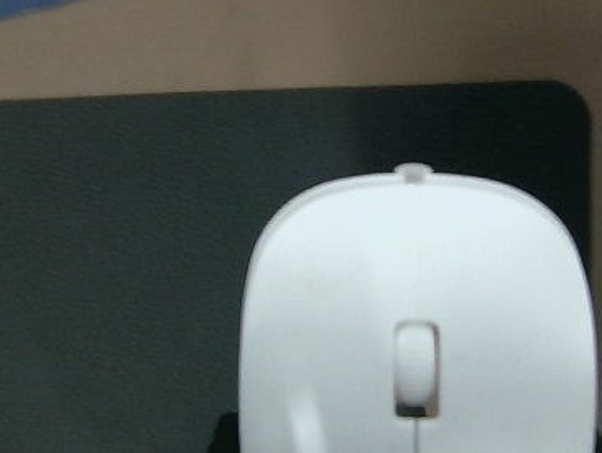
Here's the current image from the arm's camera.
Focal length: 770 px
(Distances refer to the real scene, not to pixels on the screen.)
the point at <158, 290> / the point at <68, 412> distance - 4.3 cm
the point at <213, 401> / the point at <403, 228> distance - 11.0 cm
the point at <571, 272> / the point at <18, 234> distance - 14.6 cm
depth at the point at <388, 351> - 12.4 cm
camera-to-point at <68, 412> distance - 21.7 cm
